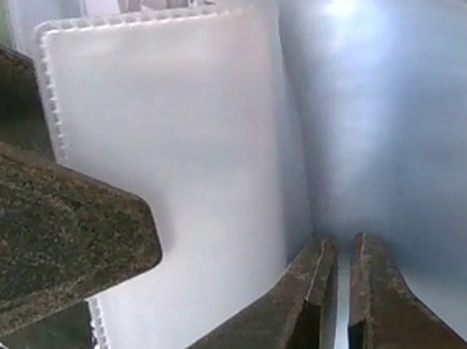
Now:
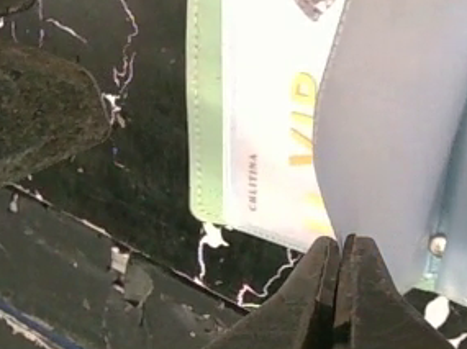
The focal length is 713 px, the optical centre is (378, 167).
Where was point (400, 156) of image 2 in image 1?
[237, 266]
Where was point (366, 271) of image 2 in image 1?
on the gripper
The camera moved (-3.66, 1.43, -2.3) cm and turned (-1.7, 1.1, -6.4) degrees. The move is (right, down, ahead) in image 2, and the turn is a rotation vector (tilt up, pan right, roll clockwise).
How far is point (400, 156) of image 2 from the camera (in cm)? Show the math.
In image 1: (237, 266)
Lens distortion: small
With the camera's turn undone = (237, 266) rotated by (1.7, -1.1, 6.4) degrees = (214, 228)
Disparity in x = 214 − 400 = -186 px
Pixels from centre = 214 − 378 = -164 px
Depth = (focal length × move right − pixels from centre × move ahead) ÷ disparity = (713 × (-3.66) − (-164) × (-2.3)) ÷ (-186) = (-2609.58 − 377.2) ÷ (-186) = -2986.78 ÷ (-186) = 16.1 cm
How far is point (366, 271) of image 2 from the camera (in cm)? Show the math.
In image 1: it moves with the camera, so can't triangulate
Estimated depth ≈ 11.7 cm
